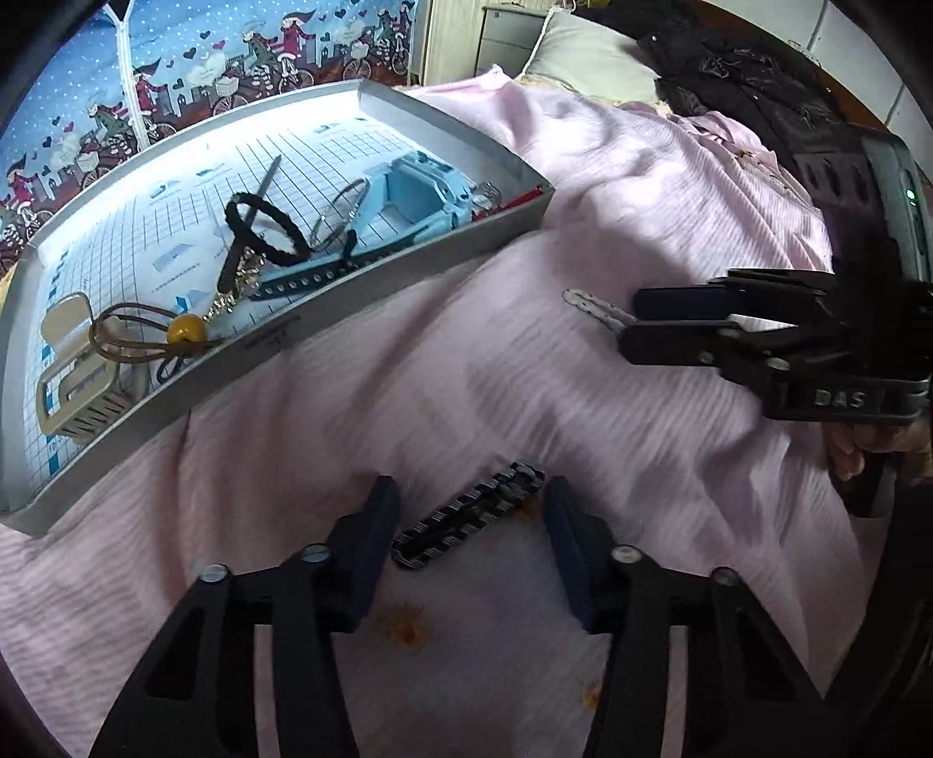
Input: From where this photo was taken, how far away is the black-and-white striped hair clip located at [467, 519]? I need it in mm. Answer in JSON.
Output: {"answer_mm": 110}
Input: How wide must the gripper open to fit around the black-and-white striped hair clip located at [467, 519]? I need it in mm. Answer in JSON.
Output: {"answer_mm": 14}
